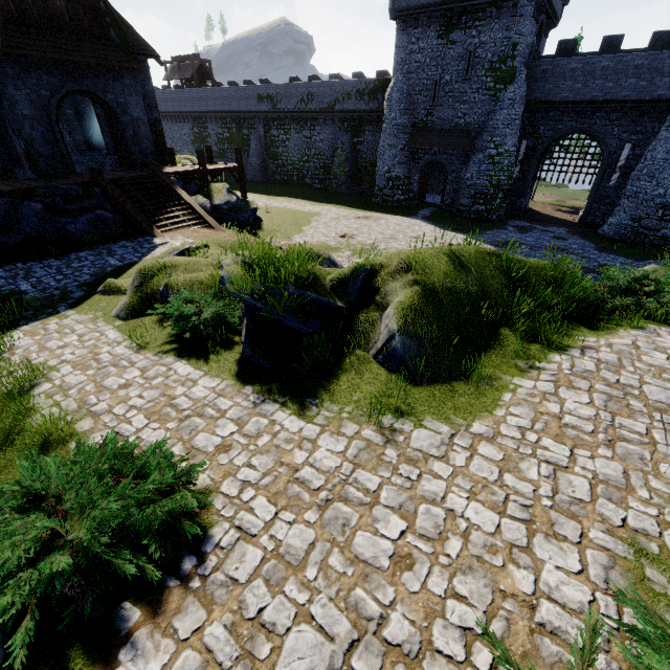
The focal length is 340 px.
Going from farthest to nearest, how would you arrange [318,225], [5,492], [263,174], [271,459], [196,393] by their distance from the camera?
1. [263,174]
2. [318,225]
3. [196,393]
4. [271,459]
5. [5,492]

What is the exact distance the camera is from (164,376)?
6.45m

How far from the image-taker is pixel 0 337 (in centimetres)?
751

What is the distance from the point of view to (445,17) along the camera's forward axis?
24.9m

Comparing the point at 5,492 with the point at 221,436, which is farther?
the point at 221,436

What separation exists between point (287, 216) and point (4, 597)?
27.2 meters

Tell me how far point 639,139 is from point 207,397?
3425 cm

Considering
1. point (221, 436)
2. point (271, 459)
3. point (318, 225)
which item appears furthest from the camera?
point (318, 225)

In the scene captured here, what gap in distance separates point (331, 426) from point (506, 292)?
5.37m

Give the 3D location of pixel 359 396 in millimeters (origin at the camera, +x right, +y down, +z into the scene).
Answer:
(415, 1034, 5656)

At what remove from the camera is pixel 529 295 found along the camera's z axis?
802 cm

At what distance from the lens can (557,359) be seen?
6082 mm

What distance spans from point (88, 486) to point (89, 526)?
0.55m

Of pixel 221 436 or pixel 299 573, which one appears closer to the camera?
pixel 299 573

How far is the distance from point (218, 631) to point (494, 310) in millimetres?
6782

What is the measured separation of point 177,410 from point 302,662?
3.93 m

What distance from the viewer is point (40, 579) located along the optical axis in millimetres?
2875

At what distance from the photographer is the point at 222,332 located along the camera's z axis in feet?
25.6

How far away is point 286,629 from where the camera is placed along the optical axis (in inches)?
117

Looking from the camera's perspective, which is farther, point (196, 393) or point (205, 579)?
point (196, 393)

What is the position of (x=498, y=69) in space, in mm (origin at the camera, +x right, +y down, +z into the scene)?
(11997, -19433, 24531)

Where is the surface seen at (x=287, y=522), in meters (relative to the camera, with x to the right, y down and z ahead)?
(-0.55, 2.16, 3.84)

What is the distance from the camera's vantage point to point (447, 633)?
2.92 meters
